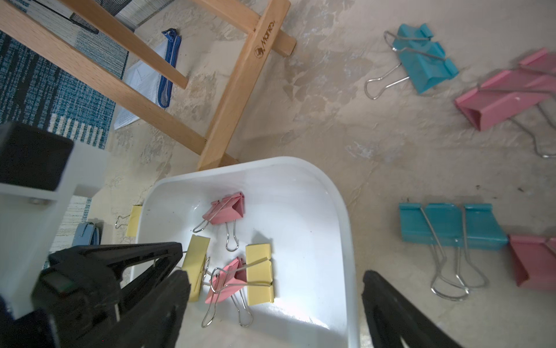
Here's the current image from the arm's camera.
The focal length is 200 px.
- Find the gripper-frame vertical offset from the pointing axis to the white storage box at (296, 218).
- 4.2 cm down
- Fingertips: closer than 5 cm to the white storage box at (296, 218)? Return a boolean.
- false
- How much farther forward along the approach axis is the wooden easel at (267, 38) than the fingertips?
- 17.1 cm
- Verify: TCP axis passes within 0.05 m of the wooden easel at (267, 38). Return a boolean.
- false
